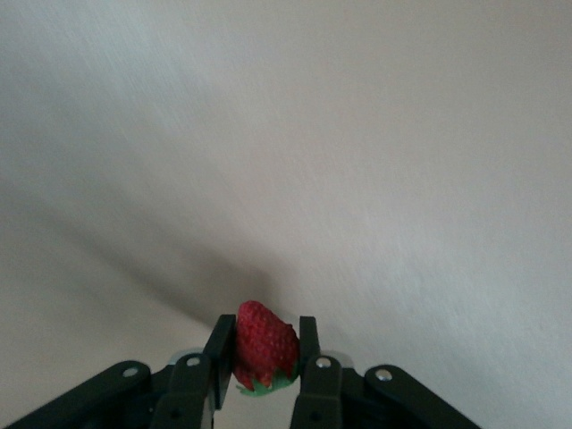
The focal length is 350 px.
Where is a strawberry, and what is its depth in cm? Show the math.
Location: (266, 352)
Edge pixels: (263, 393), (269, 310)
Span in pixels = sqrt((269 - 263)**2 + (393 - 310)**2) = 83 px
Physical span ~ 3.3 cm
Distance from the camera = focal length * physical span / span in pixels = 350 * 3.3 / 83 = 13.9 cm
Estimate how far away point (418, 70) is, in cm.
17.3
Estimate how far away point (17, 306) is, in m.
0.167
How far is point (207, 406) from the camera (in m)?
0.096
